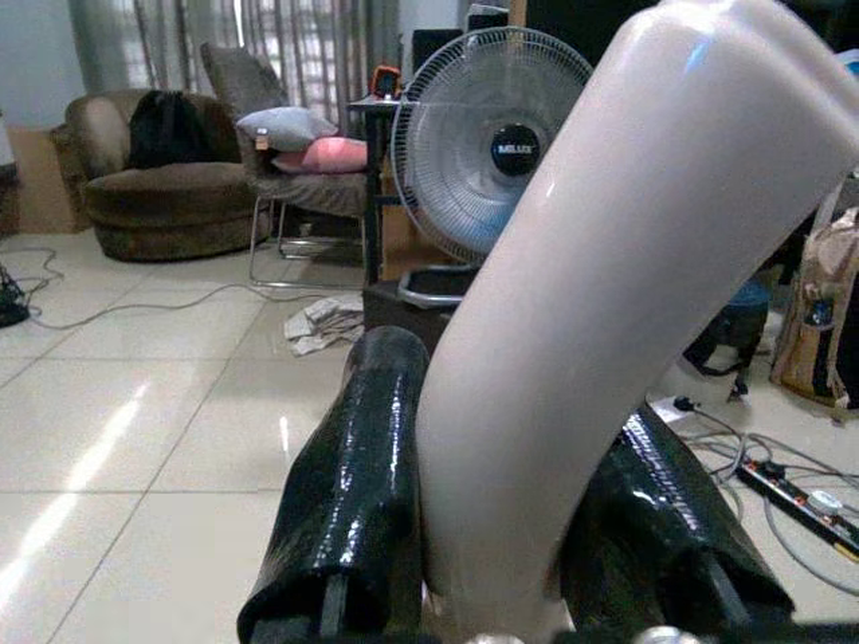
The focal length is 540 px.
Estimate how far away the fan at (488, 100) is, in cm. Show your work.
Real size ~ 39.2 cm
Edge pixels: (417, 224), (529, 30)
Size in the image = sqrt((529 - 417)**2 + (224 - 30)**2) = 224 px
Distance from the camera = focal length * real size / size in the image = 540 * 39.2 / 224 = 94.5 cm
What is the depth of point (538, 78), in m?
0.962
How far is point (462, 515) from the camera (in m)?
0.062
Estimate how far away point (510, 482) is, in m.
0.060
